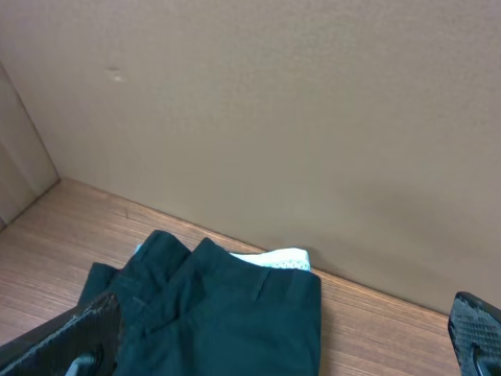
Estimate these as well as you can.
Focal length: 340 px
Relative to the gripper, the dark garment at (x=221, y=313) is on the left.
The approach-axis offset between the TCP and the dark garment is 227 millimetres.
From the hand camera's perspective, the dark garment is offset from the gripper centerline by 240 millimetres down.
